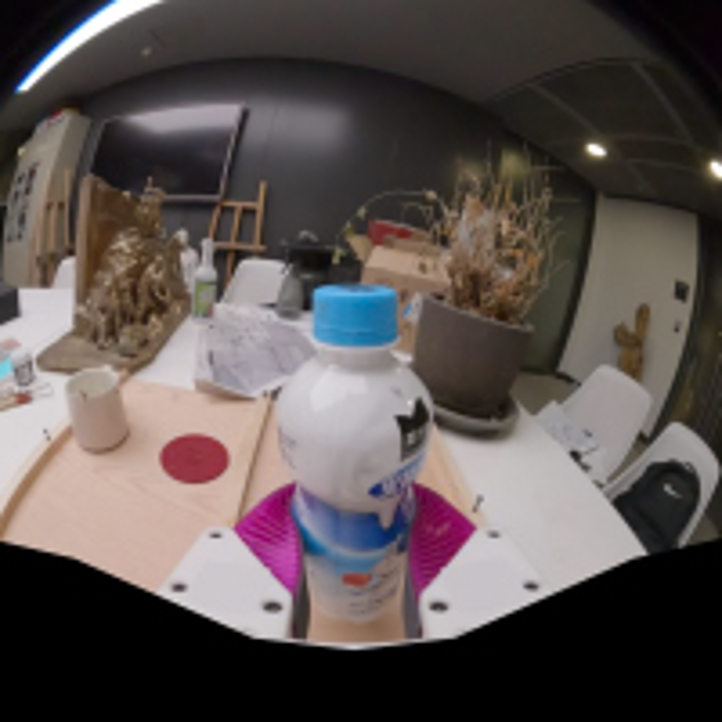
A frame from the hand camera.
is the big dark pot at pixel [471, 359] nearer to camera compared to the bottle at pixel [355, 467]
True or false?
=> false
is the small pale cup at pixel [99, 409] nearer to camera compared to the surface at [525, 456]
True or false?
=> true
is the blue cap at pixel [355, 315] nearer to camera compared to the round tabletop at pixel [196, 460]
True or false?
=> true
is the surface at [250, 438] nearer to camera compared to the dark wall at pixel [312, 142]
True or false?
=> true
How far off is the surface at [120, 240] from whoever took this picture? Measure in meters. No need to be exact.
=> 0.53 meters
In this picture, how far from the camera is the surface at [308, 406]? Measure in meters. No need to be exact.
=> 0.09 meters
